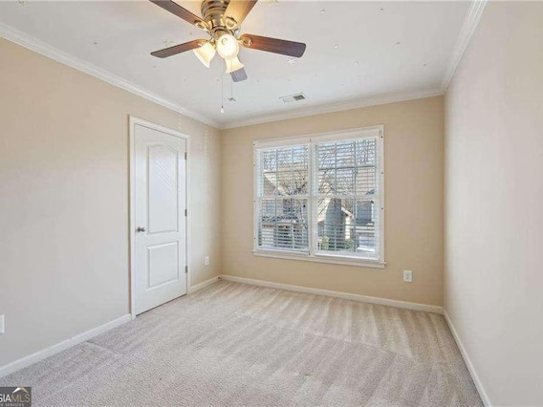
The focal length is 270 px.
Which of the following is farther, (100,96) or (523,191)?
(100,96)

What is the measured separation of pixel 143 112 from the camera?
10.1ft

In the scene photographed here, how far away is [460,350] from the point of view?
218 cm

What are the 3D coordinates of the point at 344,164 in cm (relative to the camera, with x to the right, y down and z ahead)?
(96, -51, 349)

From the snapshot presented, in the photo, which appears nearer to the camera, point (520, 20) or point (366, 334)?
point (520, 20)

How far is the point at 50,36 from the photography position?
2.08 metres

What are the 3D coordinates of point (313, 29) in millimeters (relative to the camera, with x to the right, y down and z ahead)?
(305, -1271, 1952)

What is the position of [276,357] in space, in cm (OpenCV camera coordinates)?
(5, 125, 218)

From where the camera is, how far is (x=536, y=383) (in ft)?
3.49

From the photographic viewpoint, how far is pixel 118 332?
103 inches

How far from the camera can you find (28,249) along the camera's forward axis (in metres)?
2.12

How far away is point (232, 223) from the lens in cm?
425

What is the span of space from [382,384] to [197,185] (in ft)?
10.2

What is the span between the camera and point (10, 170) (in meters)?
2.02

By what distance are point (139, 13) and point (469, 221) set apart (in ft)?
8.94

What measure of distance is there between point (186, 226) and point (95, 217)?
48.3 inches

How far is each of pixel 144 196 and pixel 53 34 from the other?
159 centimetres

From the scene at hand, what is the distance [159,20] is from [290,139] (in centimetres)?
219

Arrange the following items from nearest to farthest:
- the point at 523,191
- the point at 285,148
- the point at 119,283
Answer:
1. the point at 523,191
2. the point at 119,283
3. the point at 285,148

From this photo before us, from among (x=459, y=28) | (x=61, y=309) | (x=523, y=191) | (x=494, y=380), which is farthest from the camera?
(x=61, y=309)

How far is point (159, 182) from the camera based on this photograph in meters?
3.27

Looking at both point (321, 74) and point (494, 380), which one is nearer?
point (494, 380)

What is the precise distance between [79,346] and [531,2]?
3694 mm
